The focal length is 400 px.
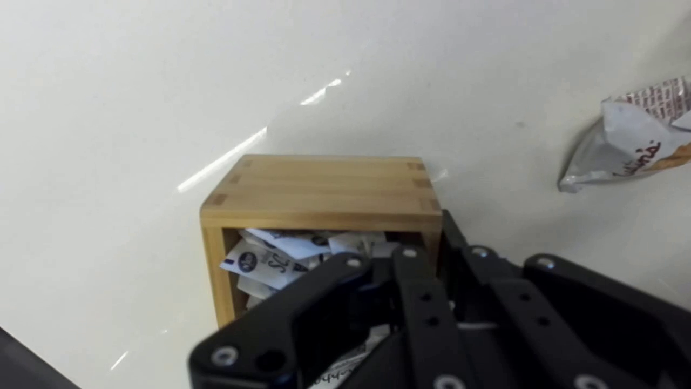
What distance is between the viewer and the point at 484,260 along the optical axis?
0.12 m

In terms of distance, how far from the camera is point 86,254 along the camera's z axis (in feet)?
0.85

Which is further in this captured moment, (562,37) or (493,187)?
(493,187)

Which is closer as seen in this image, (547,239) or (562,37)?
(562,37)

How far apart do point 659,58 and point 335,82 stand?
159 millimetres

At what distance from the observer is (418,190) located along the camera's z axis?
6.29 inches

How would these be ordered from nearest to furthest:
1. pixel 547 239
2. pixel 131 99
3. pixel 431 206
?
pixel 431 206 → pixel 131 99 → pixel 547 239

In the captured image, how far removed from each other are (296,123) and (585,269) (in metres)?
0.15

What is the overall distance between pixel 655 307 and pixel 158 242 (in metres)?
0.25

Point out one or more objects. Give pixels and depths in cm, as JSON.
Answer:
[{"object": "crumpled snack wrapper", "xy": [637, 146], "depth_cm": 17.4}]

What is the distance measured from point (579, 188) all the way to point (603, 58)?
2.74 inches

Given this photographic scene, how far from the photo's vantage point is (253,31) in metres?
0.20

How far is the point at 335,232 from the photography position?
0.522 feet

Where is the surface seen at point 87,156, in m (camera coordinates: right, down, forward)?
(-0.151, -0.023, 0.230)

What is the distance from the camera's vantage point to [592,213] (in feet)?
0.76

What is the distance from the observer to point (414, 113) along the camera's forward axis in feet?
0.69

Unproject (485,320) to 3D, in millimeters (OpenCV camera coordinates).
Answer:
(37, 33, 105)

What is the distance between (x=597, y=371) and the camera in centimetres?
7.2
